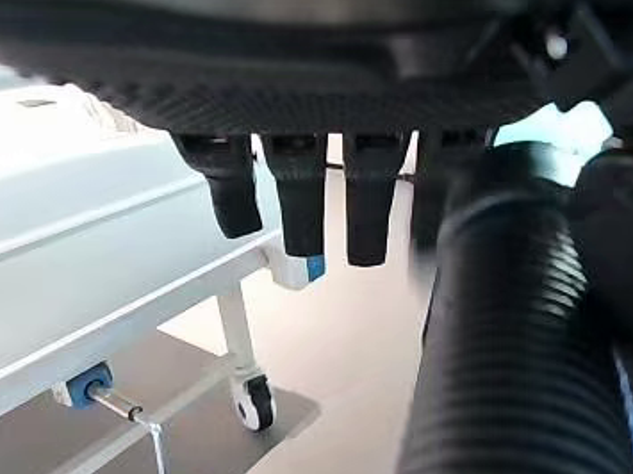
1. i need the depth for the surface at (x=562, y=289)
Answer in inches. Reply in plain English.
The surface at (x=562, y=289) sits 2.9 inches from the camera.
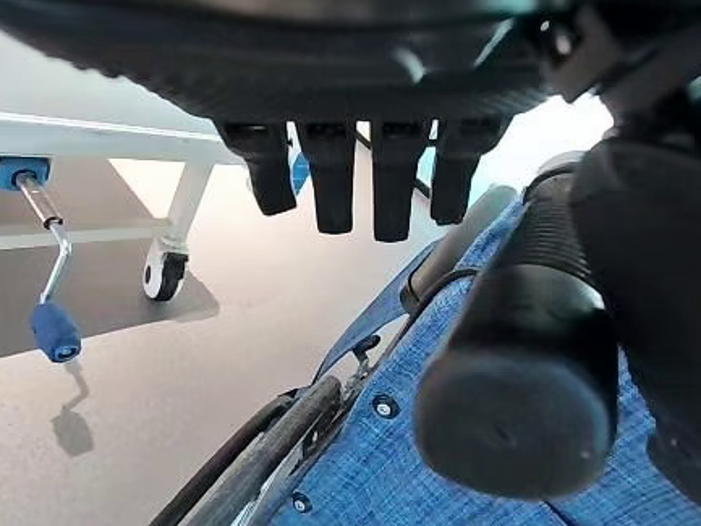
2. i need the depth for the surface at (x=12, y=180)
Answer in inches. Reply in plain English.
The surface at (x=12, y=180) sits 20.9 inches from the camera.
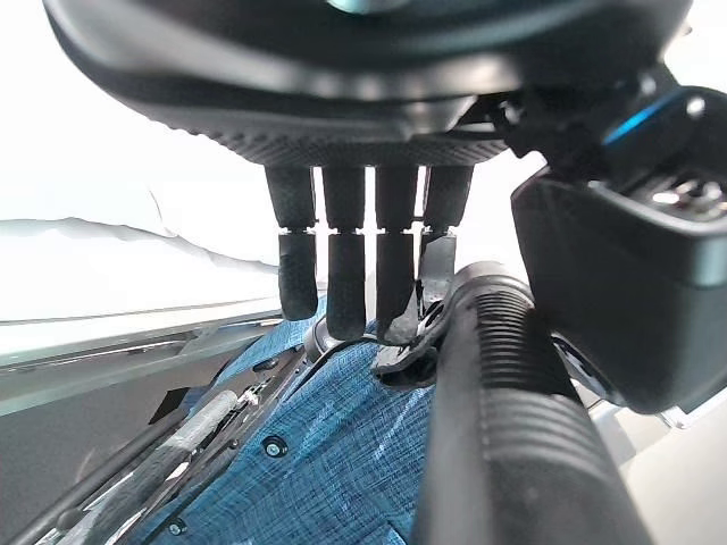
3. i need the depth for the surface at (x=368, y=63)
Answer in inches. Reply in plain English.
The surface at (x=368, y=63) sits 2.1 inches from the camera.
